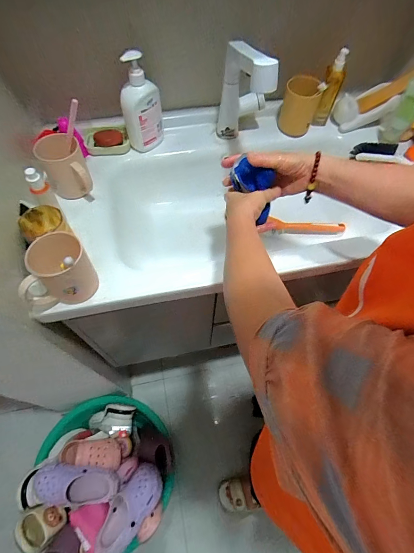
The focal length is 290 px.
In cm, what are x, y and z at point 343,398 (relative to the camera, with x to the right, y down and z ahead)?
(5.8, 5.1, 12.0)

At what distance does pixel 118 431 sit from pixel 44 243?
78.2 cm

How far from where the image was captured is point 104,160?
2.125 ft

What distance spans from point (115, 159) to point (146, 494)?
93.8 centimetres

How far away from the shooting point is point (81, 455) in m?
0.90

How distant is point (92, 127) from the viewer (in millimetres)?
668

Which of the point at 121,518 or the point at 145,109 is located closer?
the point at 145,109

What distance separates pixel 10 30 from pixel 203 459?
1382 mm

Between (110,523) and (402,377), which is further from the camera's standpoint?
(110,523)

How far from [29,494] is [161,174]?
1.01 m

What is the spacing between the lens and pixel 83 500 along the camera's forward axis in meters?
0.82

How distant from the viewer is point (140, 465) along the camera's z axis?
922 millimetres

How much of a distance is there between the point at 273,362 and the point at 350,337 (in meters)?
0.05

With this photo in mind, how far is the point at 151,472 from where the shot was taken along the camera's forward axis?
90.1 cm

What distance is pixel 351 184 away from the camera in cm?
45.2

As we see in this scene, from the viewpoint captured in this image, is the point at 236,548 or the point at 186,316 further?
the point at 236,548

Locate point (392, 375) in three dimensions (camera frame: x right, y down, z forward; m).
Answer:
(0.072, 0.038, 0.111)

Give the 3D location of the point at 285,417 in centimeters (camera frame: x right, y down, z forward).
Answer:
(4.0, 7.2, 14.5)

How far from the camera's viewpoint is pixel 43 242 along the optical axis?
1.505 ft

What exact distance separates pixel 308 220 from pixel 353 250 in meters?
0.20

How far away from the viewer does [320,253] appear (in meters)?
0.57

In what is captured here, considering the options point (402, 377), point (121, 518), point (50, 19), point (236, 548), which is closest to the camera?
point (402, 377)

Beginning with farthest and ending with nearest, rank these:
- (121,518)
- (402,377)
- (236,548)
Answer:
(236,548) > (121,518) > (402,377)
